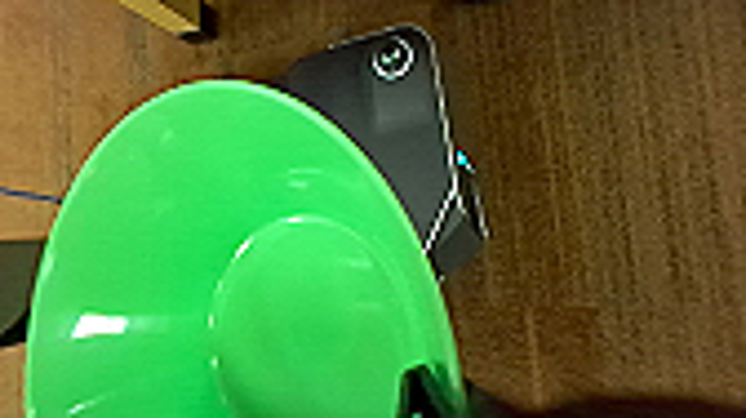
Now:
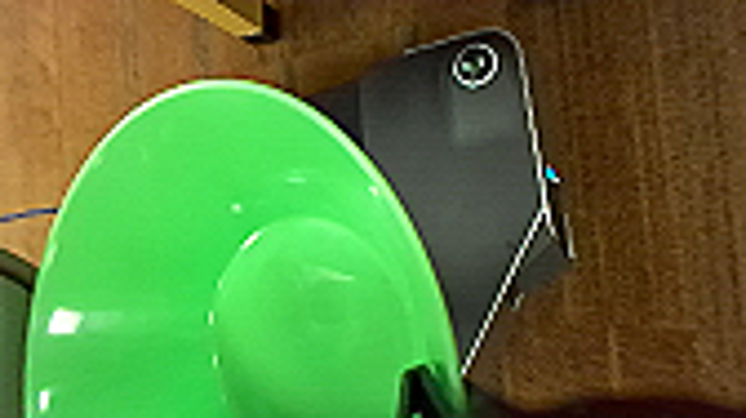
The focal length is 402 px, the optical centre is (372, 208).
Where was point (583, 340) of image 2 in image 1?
[505, 321]
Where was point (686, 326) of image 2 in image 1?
[591, 303]
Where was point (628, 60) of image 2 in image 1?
[536, 63]
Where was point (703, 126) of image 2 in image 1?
[600, 122]
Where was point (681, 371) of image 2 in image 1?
[588, 344]
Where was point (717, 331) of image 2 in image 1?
[616, 305]
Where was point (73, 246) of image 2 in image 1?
moved
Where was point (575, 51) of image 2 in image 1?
[491, 53]
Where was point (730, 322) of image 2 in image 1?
[627, 297]
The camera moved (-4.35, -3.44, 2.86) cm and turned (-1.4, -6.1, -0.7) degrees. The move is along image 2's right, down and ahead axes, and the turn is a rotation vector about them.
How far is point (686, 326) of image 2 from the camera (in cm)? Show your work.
Same point in image 1: (591, 303)
Lens distortion: small
Corrected for the turn = (591, 303) rotated by (1.4, 6.1, 0.7) degrees = (647, 302)
Disparity in x = 647 - 686 = -39 px
Pixels from centre = 647 - 372 = 275 px
Depth = (focal length * move right - pixels from centre * move ahead) / disparity = (402 * (-4.35) - 275 * 2.86) / (-39) = (-1748.7 - 786.5) / (-39) = -2535.2 / (-39) = 65.0 cm
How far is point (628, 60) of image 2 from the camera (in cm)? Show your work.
Same point in image 1: (536, 63)
Lens distortion: small
Corrected for the turn = (536, 63) rotated by (1.4, 6.1, 0.7) degrees = (592, 46)
Disparity in x = 592 - 628 = -36 px
Pixels from centre = 592 - 372 = 220 px
Depth = (focal length * move right - pixels from centre * move ahead) / disparity = (402 * (-4.35) - 220 * 2.86) / (-36) = (-1748.7 - 629.2) / (-36) = -2377.9 / (-36) = 66.1 cm
